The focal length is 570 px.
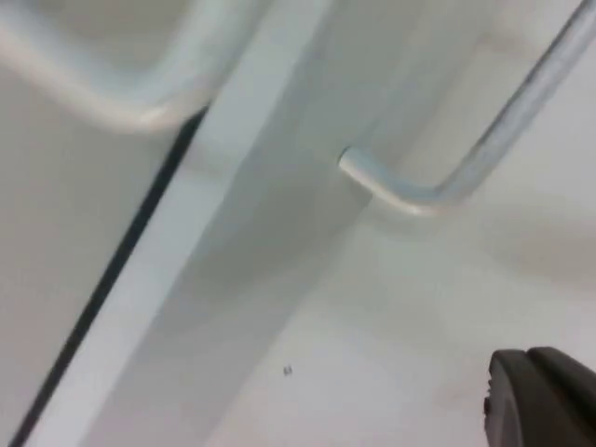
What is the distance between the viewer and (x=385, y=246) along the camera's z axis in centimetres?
18.0

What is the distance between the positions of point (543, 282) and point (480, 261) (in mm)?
18

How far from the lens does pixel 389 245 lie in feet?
0.588

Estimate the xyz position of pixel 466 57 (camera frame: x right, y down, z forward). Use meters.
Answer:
(0.047, -0.050, 0.164)

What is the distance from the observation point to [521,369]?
0.347 feet

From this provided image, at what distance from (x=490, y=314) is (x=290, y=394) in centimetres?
7.3

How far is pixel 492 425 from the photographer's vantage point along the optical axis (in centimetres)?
11.7

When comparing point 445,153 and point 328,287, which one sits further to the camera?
point 328,287

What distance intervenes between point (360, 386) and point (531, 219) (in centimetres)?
7.5

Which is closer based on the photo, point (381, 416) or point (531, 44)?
point (531, 44)

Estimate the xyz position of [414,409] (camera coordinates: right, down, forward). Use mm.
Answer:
(36, 56, 184)

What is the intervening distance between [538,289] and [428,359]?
0.039 meters

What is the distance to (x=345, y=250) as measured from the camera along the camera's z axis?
0.605ft

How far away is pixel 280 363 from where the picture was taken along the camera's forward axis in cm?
19.8

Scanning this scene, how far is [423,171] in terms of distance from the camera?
0.171 meters

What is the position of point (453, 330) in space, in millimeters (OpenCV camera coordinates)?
(47, 30, 177)

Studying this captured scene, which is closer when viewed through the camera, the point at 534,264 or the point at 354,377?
the point at 534,264

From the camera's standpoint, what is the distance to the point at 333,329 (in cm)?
18.9

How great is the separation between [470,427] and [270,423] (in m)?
0.068

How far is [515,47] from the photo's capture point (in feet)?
0.519

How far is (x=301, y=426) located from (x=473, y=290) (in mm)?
76
